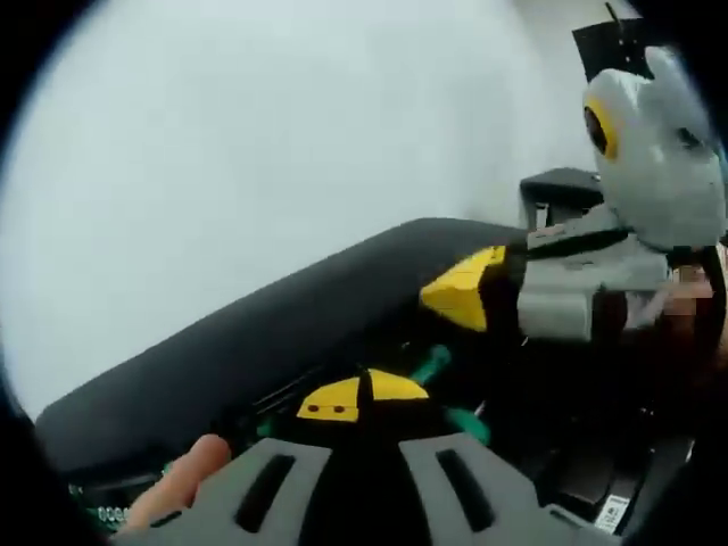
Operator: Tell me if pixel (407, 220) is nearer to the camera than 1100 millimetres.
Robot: yes
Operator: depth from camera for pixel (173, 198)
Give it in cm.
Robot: 23.5 centimetres
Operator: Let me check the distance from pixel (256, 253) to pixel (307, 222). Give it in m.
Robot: 0.095 metres
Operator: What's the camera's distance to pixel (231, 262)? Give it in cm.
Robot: 31.2 centimetres
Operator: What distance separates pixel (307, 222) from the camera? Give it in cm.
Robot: 36.9 centimetres
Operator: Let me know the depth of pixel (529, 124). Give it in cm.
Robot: 78.0 centimetres
